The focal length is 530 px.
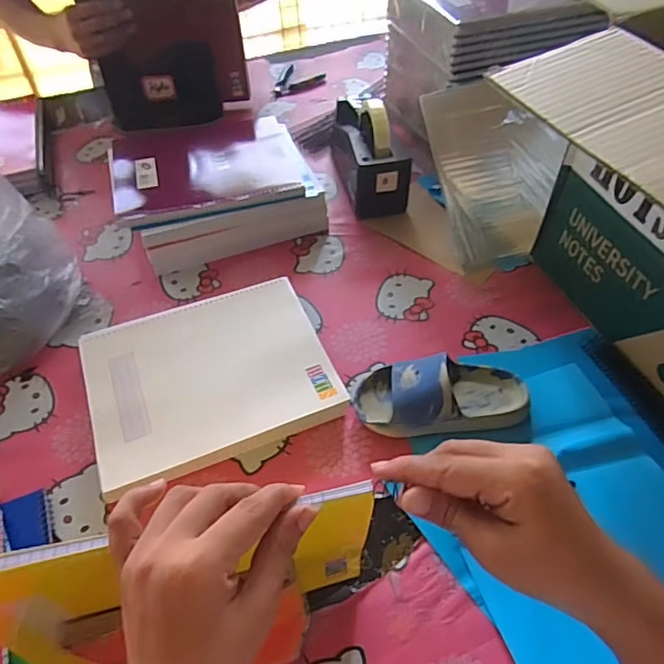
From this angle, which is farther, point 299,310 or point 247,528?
point 299,310

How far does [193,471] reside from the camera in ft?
1.69

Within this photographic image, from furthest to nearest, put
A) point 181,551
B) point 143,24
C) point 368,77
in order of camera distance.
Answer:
point 368,77 > point 143,24 > point 181,551

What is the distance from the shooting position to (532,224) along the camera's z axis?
2.342 ft

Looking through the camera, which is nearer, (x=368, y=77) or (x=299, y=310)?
(x=299, y=310)

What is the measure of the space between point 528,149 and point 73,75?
1409 mm

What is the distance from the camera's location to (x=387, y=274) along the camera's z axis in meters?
0.70

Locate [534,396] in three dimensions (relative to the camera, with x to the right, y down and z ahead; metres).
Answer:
(0.215, 0.068, 0.556)

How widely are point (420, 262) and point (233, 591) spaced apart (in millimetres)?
540

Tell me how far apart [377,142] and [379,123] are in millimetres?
26

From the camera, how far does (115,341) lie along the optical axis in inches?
23.22

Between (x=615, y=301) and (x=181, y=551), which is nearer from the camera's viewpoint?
(x=181, y=551)

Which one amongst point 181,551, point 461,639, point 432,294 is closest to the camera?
point 181,551

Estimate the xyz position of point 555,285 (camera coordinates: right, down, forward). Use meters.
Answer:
(0.285, -0.059, 0.672)

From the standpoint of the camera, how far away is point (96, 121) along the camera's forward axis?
0.97m

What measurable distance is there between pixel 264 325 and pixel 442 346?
0.21 m

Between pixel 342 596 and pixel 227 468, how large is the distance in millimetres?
165

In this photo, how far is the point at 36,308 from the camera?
1.963 feet

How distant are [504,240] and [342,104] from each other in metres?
0.34

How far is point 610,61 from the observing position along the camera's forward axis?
458 mm

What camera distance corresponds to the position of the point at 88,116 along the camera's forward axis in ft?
3.23

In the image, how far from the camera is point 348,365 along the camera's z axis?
1.995 ft

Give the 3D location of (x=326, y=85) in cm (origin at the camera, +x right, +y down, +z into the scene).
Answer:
(-1.0, -49.3, 105.0)
